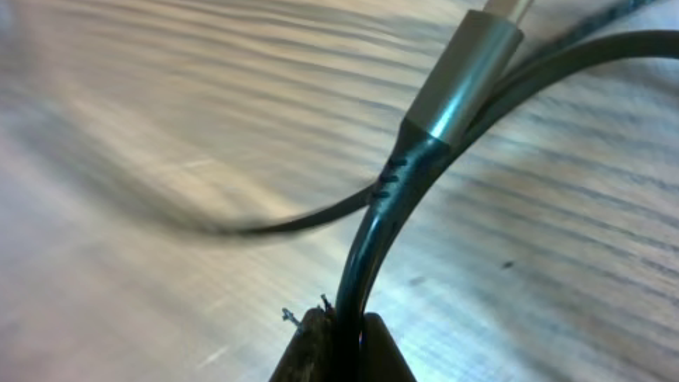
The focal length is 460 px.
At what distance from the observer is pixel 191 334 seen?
22.0 cm

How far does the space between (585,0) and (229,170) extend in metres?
0.141

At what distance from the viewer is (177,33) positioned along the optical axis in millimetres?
187

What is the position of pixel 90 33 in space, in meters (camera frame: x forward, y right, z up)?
(0.209, -0.115, 0.073)

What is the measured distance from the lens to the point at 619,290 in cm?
13.5

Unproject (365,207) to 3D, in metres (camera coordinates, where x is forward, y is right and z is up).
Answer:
(0.166, 0.010, -0.006)

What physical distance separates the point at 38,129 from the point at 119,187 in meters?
0.063

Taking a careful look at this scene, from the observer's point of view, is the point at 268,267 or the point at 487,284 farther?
the point at 268,267

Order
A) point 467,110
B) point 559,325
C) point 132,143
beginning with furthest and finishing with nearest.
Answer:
point 132,143
point 559,325
point 467,110

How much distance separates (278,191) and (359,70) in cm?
5.8

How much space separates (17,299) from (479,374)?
0.270 meters

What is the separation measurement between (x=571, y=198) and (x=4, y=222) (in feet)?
0.974

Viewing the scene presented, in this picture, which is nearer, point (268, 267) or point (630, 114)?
point (630, 114)

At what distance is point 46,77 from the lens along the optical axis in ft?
0.749

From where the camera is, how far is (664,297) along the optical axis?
13.0 cm

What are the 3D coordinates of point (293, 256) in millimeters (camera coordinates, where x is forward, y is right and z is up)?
(185, -18, -26)

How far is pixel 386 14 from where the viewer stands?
0.485 ft

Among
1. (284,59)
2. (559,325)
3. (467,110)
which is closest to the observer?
(467,110)

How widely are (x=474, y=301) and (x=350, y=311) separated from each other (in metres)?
0.087

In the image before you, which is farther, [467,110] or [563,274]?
[563,274]

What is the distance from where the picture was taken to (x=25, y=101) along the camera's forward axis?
0.786 ft

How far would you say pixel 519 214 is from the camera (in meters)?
0.143

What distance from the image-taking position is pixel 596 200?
132 millimetres
